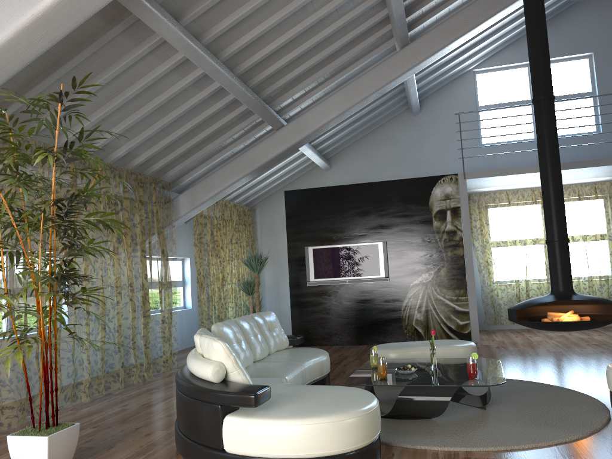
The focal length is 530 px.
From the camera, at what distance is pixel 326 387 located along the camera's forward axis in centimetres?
362

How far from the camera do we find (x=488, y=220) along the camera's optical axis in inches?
579

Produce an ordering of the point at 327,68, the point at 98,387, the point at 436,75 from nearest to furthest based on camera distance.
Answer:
the point at 327,68 < the point at 98,387 < the point at 436,75

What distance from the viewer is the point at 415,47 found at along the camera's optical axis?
695cm

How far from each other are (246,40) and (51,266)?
3.13 m

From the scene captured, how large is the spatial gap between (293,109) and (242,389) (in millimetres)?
5203

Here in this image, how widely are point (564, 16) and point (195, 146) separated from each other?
7191 mm

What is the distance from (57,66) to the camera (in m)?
4.45

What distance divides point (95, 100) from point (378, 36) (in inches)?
143

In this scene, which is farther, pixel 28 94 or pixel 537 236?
pixel 537 236

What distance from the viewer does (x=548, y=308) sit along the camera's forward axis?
20.7ft

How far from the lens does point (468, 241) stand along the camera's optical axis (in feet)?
26.7

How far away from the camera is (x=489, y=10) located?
22.1 feet

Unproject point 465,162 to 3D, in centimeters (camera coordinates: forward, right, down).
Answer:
(986, 296, -125)

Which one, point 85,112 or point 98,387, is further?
point 98,387

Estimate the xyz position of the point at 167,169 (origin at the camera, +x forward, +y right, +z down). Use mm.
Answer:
(7387, -1928, -837)

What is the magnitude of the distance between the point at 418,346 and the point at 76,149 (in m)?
3.72

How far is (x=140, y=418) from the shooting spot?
4.60 metres

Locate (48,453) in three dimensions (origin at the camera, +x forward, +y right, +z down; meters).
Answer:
(3.22, -1.56, 1.36)

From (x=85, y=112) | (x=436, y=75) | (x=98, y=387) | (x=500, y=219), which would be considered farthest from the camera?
(x=500, y=219)

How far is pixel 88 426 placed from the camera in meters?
4.42

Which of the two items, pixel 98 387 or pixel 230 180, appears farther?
pixel 98 387

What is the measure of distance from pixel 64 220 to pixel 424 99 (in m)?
8.12
